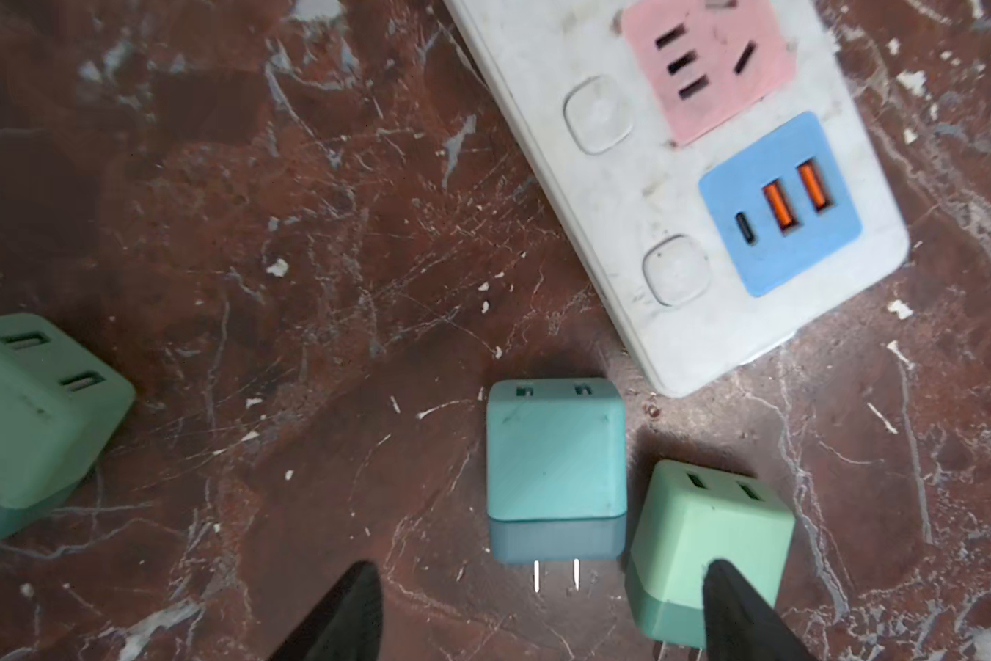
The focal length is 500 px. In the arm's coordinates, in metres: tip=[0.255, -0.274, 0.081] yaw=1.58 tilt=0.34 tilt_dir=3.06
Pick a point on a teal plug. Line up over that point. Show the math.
Teal plug: at (557, 486)
Going straight down, the gripper lands at: (533, 475)
Offset right in the picture ≈ 0.007 m
Offset up in the picture ≈ -0.003 m
Picture right, in the arm's axes = (cos(yaw), sin(yaw)) = (cos(1.58), sin(1.58)) = (-0.009, 1.000)
Picture up, in the arm's axes = (-sin(yaw), cos(yaw)) = (-1.000, -0.009)
Move = offset right * picture right + offset up * picture up = 0.007 * (-0.009, 1.000) + (-0.003) * (-1.000, -0.009) = (0.003, 0.007) m
New position = tip + move = (0.255, -0.274) + (0.003, 0.007) = (0.258, -0.267) m
Length of the move = sqrt(0.003^2 + 0.007^2) = 0.008 m
Already lined up (within 0.02 m)? 0.008 < 0.02, so yes
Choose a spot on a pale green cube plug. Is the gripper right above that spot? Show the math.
Pale green cube plug: at (714, 514)
Going straight down, the gripper lands at: (533, 475)
Offset right in the picture ≈ 0.054 m
Offset up in the picture ≈ -0.013 m
Picture right, in the arm's axes = (cos(yaw), sin(yaw)) = (cos(1.58), sin(1.58)) = (-0.009, 1.000)
Picture up, in the arm's axes = (-sin(yaw), cos(yaw)) = (-1.000, -0.009)
Move = offset right * picture right + offset up * picture up = 0.054 * (-0.009, 1.000) + (-0.013) * (-1.000, -0.009) = (0.013, 0.054) m
New position = tip + move = (0.255, -0.274) + (0.013, 0.054) = (0.268, -0.220) m
Length of the move = sqrt(0.013^2 + 0.054^2) = 0.056 m
Lined up (within 0.02 m)? 0.056 >= 0.02, so no
